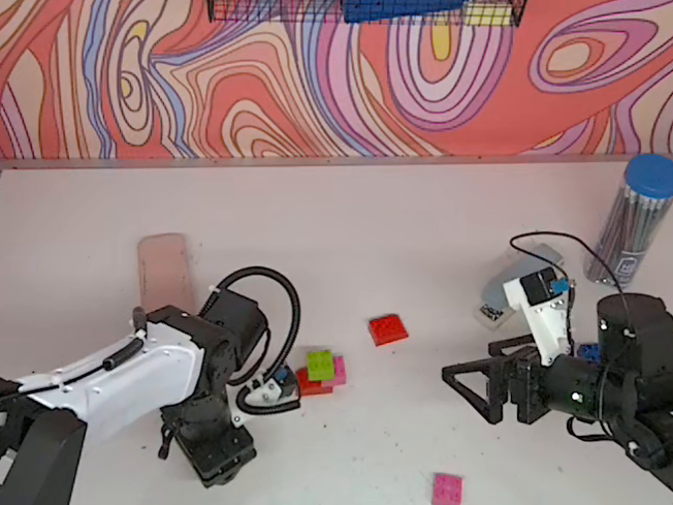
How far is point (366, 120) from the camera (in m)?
1.216
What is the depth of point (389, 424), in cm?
93.8
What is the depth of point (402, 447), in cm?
92.2
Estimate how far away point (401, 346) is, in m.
1.016
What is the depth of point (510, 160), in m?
1.264
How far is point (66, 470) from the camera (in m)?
0.479
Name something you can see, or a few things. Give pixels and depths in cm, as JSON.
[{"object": "red lego brick", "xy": [386, 329], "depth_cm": 100.4}, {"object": "blue capped clear cylinder", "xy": [653, 180], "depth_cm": 92.9}, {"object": "magenta lego brick", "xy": [449, 491], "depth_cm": 87.4}, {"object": "grey small case", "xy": [486, 315], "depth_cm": 102.9}]
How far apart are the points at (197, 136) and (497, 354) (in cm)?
61.6
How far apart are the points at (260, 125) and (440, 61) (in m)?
0.300
